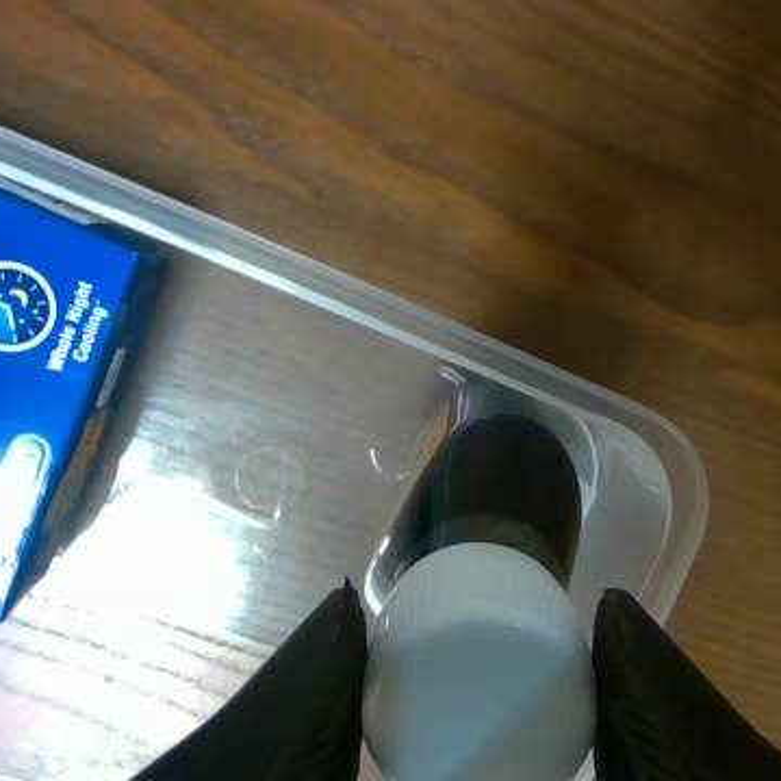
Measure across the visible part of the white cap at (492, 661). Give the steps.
True size ≈ 2.6 cm
Endpoints: (369, 661), (589, 661)
Size in pixels = 589 − 369 = 220 px
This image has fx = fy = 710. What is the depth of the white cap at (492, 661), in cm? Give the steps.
Distance = focal length × true size / size in pixels = 710 × 2.6 / 220 = 8.4 cm
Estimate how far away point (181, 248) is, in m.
0.197
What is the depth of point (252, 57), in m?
0.192
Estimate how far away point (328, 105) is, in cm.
19.7
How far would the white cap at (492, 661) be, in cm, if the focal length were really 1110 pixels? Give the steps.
Distance = focal length × true size / size in pixels = 1110 × 2.6 / 220 = 13.1 cm
